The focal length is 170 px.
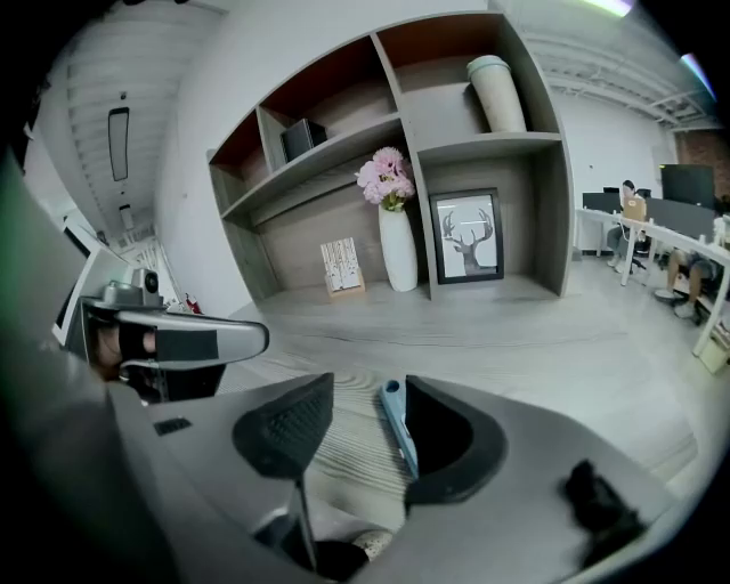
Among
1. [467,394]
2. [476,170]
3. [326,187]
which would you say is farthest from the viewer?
[326,187]

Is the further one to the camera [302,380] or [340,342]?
[340,342]

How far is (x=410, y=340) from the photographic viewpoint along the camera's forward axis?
0.245m

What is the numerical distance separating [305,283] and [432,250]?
1.579ft

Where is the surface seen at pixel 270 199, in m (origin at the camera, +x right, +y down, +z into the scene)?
(-0.315, -0.303, 0.471)

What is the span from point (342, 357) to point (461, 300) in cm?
23.8

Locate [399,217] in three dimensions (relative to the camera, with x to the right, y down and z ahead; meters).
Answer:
(0.063, -0.155, 0.332)

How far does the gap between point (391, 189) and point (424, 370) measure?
28.7 cm

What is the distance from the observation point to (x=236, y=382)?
0.753ft

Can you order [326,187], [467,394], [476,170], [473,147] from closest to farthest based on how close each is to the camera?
[467,394] < [473,147] < [476,170] < [326,187]

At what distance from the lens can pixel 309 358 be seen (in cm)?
25.6

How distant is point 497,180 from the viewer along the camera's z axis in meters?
0.281

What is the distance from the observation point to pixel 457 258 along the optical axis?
358mm

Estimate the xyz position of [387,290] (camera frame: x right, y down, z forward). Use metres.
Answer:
(0.046, -0.007, 0.426)

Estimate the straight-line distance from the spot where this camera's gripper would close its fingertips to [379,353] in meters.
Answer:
0.135

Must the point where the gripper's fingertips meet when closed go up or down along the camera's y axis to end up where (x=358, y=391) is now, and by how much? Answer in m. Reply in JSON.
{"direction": "down", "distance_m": 0.062}

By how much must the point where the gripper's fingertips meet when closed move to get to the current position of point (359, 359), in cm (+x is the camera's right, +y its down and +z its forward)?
(-0.6, 4.1, 12.6)

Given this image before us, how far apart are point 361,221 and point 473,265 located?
30.3 centimetres

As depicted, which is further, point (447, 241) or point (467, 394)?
point (447, 241)

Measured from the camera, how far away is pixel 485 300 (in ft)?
0.935

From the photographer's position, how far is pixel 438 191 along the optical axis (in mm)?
339

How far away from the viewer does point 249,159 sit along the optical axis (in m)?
0.455

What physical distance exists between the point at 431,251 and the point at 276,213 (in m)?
0.516

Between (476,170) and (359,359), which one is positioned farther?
(476,170)

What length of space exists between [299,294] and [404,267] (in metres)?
0.370

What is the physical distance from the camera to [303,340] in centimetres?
30.7

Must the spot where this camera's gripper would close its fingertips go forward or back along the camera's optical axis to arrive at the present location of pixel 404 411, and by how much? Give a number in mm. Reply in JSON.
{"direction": "forward", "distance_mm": 33}
